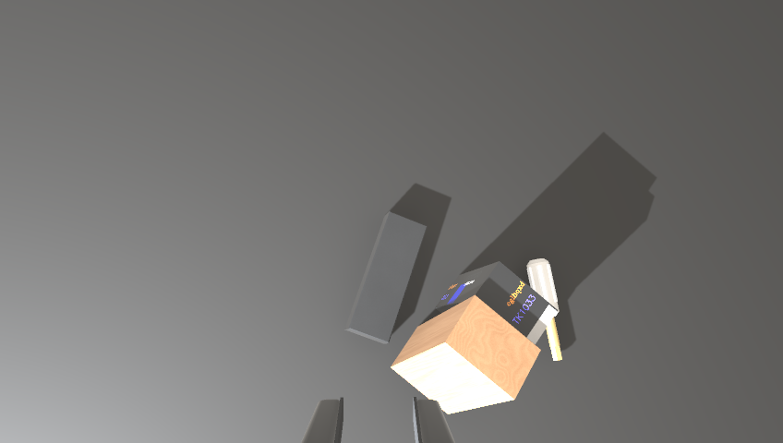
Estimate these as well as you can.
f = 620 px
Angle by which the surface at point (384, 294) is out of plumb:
90 deg
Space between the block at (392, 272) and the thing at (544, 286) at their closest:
8.3 cm
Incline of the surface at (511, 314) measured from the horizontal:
0 deg
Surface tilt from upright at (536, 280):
39 deg
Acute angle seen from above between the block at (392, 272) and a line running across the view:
71 deg
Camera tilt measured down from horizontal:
73 deg
